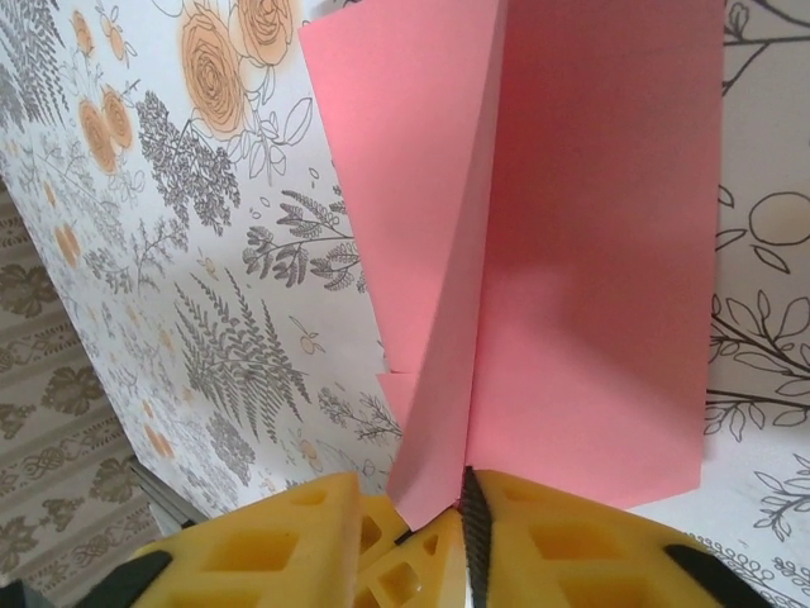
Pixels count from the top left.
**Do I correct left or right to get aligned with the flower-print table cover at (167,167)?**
left

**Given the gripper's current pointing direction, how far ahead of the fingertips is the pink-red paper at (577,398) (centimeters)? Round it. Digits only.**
3

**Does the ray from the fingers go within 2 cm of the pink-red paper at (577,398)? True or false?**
False.

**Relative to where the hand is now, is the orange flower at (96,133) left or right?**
left

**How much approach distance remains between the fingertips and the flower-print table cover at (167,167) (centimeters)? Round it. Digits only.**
16

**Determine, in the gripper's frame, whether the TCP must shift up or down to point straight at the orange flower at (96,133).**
up

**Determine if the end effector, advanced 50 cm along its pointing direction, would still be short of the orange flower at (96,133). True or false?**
False.

